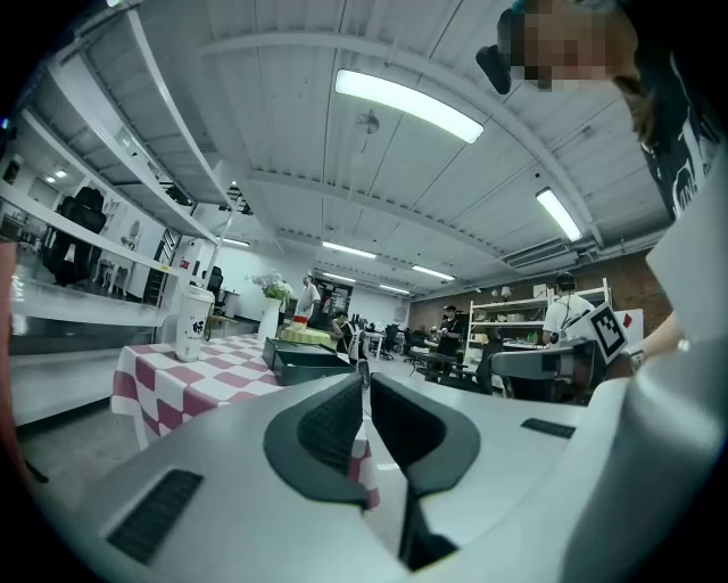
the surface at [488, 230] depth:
8.6 feet
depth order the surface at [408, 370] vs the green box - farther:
the surface at [408, 370]
